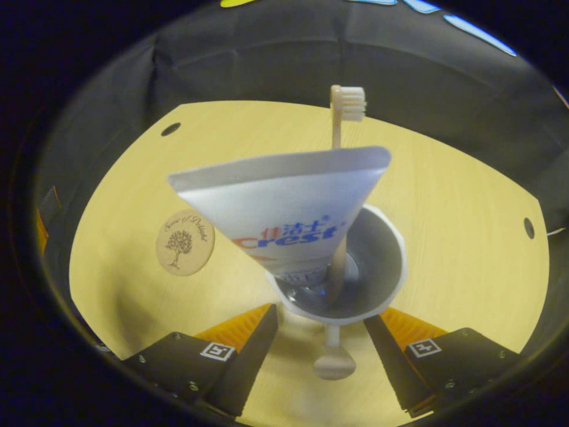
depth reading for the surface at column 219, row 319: 0.163m
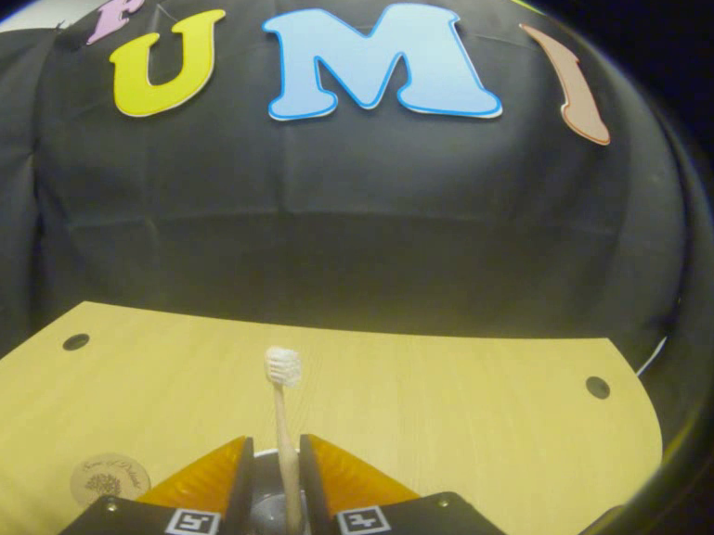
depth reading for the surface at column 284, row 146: 0.428m
